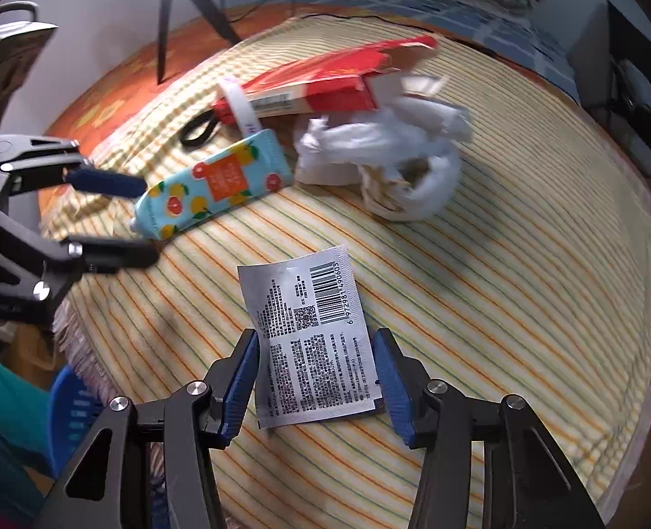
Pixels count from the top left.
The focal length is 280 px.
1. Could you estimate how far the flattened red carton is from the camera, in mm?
Estimated at 111 mm.
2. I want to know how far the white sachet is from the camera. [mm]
It's roughly 111 mm from the lens.
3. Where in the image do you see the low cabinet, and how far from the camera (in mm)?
I'd need a view that shows the low cabinet, and this one doesn't.
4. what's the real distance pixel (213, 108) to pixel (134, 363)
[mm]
It comes to 181 mm.
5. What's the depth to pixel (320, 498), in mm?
That's 92 mm.
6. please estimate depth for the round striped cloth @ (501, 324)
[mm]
It's about 119 mm away.
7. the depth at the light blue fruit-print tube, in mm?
That's 147 mm.
